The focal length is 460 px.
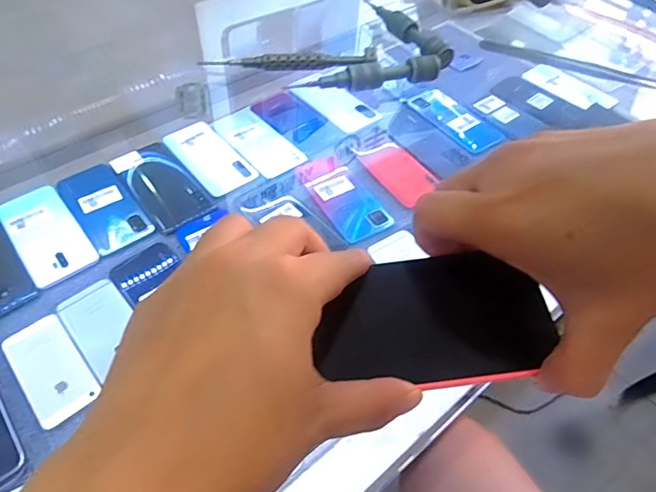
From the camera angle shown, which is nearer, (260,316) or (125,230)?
(260,316)

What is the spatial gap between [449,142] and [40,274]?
23.41 inches

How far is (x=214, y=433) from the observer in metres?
0.12

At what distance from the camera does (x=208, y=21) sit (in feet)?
5.15

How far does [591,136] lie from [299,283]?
0.12 metres

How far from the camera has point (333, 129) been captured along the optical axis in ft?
2.42

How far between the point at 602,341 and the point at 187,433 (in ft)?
0.47

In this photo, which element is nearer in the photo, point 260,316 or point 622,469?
point 260,316

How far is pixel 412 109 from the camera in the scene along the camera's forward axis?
77.6 centimetres

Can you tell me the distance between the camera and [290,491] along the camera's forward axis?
41.8 cm

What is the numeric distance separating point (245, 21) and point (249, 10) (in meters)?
0.04

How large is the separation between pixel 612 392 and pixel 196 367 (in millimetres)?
1277

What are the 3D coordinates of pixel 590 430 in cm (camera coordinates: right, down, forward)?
(61.4, 43.4, 108.3)

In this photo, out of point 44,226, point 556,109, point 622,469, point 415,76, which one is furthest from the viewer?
point 622,469

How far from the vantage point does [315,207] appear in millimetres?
627

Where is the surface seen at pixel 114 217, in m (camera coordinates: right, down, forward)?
(-0.278, -0.038, 0.596)

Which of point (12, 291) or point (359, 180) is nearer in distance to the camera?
point (12, 291)

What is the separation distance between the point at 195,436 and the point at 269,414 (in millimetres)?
20

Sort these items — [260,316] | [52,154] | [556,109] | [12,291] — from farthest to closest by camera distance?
[556,109]
[52,154]
[12,291]
[260,316]

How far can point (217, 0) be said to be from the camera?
155.1cm

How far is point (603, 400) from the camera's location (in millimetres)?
1109

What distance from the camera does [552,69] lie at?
838mm

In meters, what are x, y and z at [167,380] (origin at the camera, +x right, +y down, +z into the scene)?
(-0.044, 0.037, 0.124)
